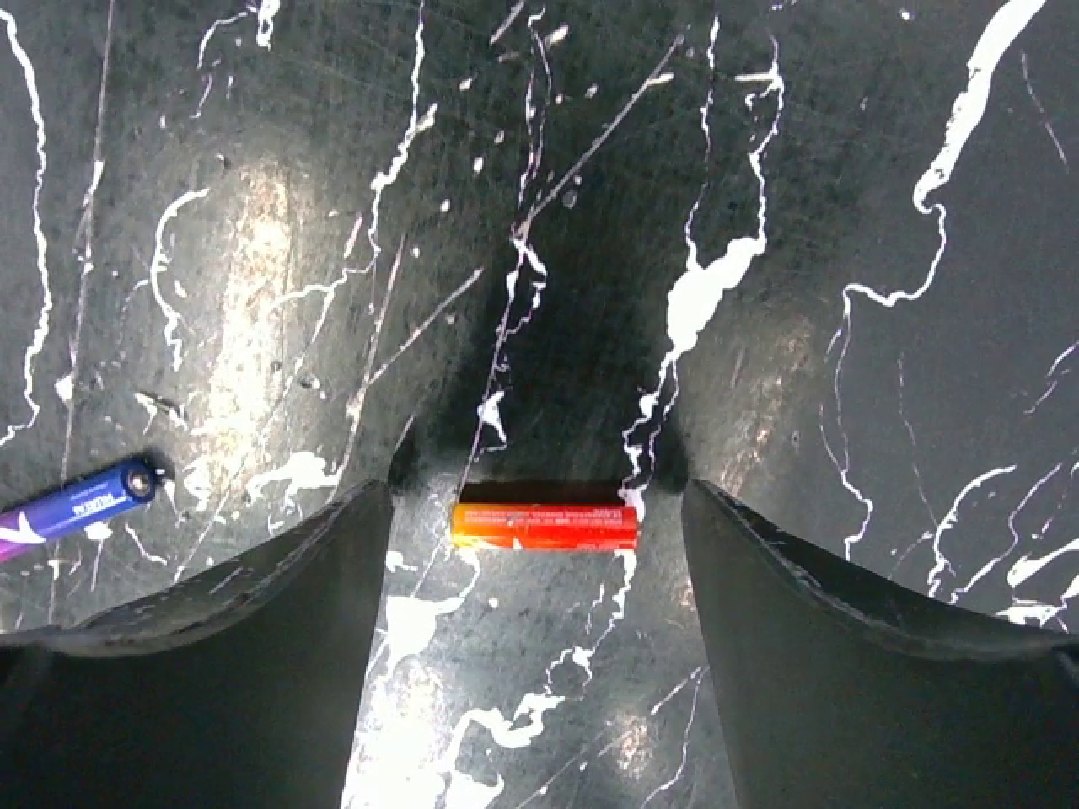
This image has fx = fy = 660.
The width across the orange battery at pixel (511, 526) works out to 1.0 cm.
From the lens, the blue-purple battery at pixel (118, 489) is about 14.6 cm away.
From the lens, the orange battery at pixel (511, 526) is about 15.1 cm away.
